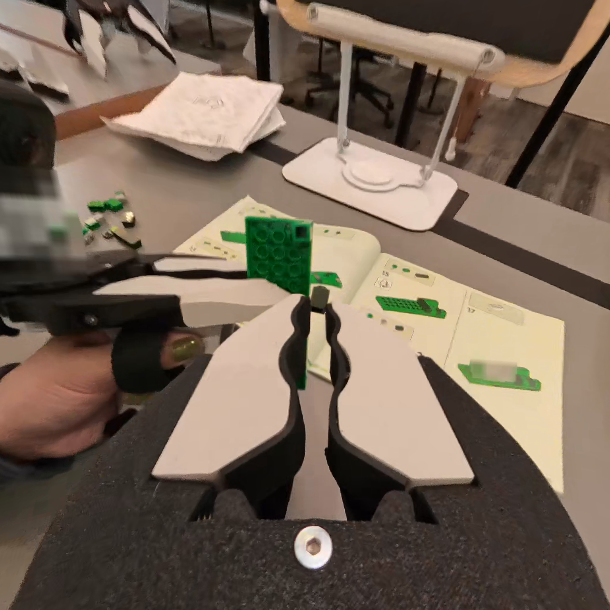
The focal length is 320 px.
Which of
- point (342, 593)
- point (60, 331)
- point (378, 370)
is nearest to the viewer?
point (342, 593)

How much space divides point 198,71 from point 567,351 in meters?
0.742

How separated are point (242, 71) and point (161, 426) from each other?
135.78 inches

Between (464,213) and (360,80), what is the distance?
231.0 cm

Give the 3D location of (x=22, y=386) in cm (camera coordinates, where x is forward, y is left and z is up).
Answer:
(15.6, 13.5, -4.0)

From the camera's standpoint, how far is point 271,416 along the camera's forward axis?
74mm

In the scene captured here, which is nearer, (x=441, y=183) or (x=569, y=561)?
(x=569, y=561)

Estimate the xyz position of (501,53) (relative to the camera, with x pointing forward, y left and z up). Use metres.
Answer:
(0.302, -0.180, 0.227)

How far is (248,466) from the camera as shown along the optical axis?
6.3cm

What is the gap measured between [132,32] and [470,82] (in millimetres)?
2107

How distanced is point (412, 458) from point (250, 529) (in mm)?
34

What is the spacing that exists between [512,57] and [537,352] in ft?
0.899

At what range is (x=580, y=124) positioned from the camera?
8.842 feet

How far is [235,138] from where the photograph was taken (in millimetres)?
445

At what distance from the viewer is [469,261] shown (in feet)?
1.217

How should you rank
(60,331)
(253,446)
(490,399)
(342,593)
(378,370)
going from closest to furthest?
(342,593) < (253,446) < (378,370) < (60,331) < (490,399)

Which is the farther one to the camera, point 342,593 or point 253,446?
point 253,446

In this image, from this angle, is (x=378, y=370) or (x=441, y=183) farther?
(x=441, y=183)

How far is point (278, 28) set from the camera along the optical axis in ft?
7.187

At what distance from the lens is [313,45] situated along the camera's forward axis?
11.608 feet

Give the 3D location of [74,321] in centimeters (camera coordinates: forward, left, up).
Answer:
(13.6, 9.5, -0.8)

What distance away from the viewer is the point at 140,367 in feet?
0.487

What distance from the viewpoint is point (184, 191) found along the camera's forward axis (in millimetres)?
425
